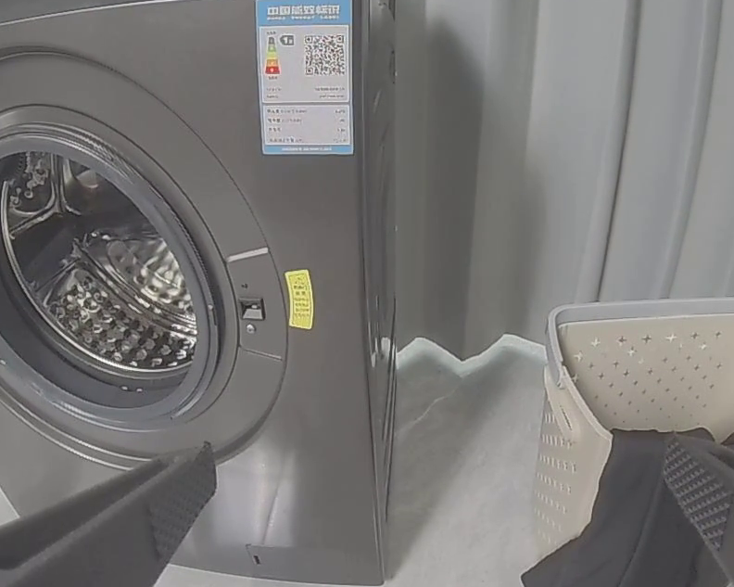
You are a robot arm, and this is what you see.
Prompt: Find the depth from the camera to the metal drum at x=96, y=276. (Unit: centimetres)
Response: 75.1 cm.

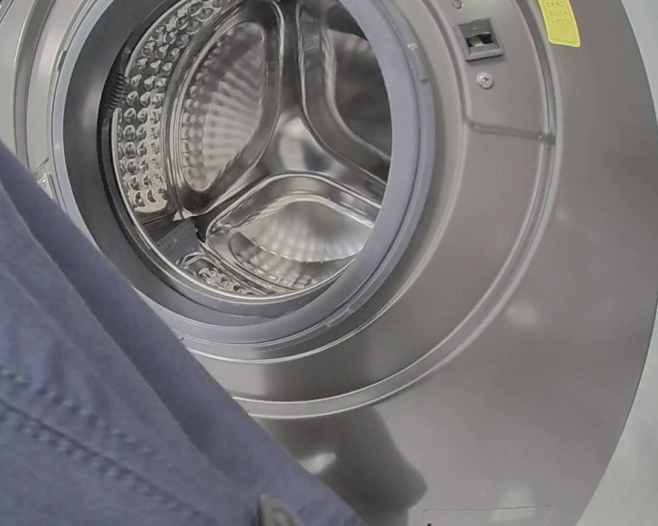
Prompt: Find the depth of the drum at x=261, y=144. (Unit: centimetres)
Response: 48.6 cm.

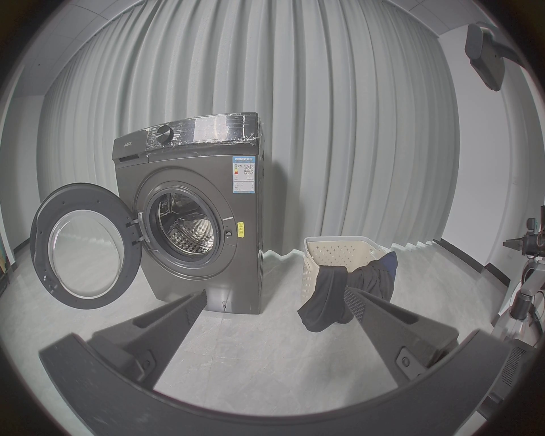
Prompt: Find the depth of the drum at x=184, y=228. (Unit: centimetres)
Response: 81.3 cm.

